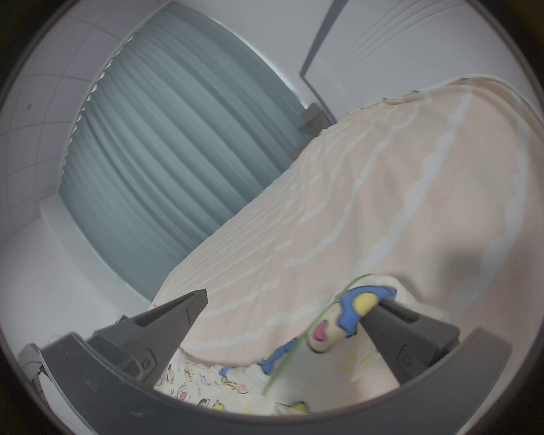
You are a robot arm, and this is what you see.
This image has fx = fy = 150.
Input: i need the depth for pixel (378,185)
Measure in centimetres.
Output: Estimated at 13.3 centimetres.
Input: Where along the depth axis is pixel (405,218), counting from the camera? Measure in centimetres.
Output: It's roughly 9.6 centimetres from the lens.
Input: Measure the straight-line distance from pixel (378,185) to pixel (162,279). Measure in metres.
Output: Around 2.420 metres.
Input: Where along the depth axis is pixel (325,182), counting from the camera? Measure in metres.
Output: 0.269 metres or so.
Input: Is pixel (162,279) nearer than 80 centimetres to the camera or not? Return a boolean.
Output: false
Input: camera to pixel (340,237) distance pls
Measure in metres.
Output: Looks like 0.180 metres.
